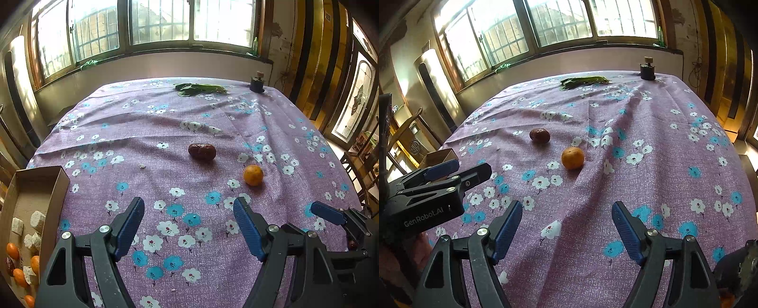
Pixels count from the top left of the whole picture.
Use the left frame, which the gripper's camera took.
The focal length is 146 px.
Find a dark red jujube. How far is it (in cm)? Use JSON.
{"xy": [202, 151], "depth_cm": 23.9}
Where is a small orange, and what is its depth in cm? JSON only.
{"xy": [253, 175], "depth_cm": 20.7}
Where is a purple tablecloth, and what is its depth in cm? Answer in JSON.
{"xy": [179, 179], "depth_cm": 22.9}
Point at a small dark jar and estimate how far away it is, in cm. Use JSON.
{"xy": [257, 84], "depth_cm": 50.1}
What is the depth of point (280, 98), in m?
0.50
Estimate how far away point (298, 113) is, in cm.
41.7
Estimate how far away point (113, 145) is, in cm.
27.6
